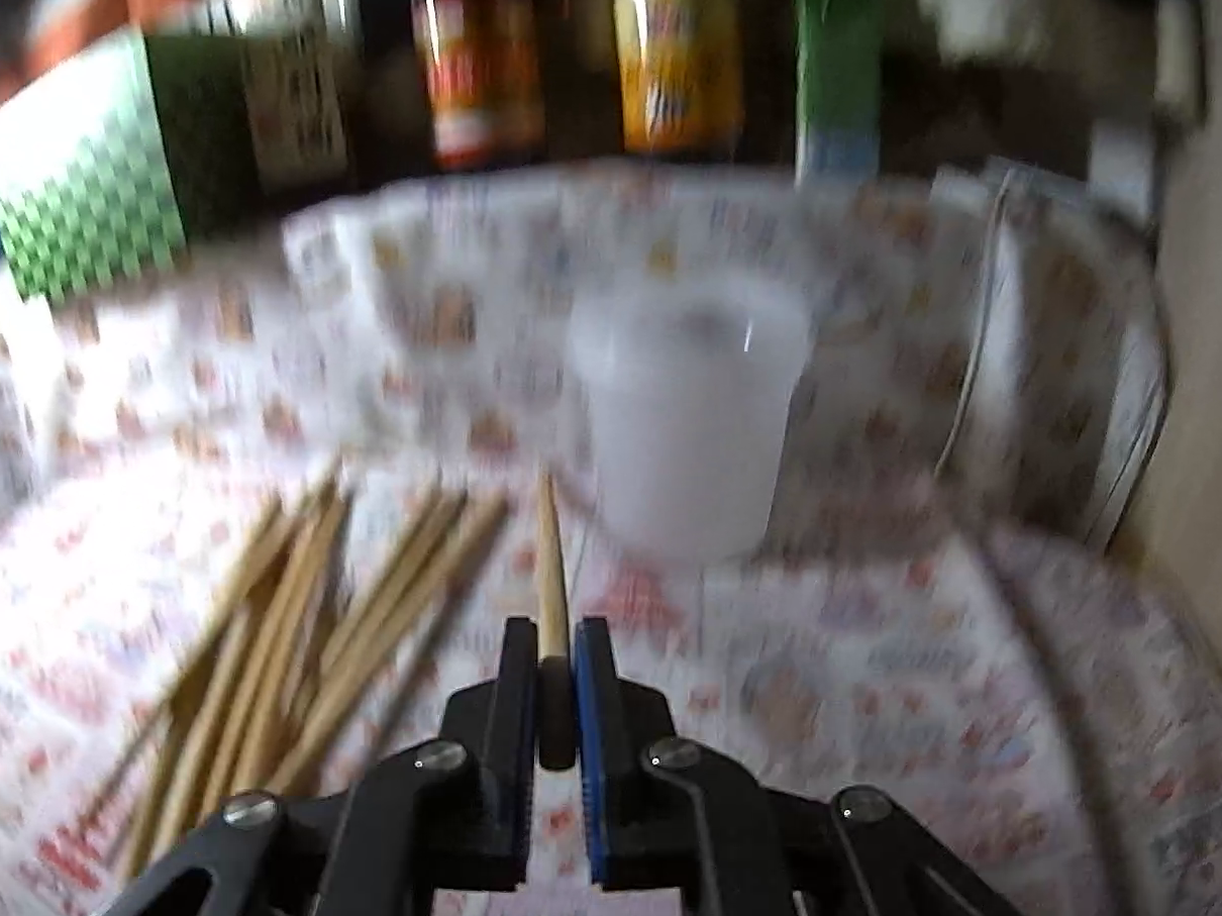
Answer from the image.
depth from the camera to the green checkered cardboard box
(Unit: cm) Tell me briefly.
I'd say 23.3 centimetres.
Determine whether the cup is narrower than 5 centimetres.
No.
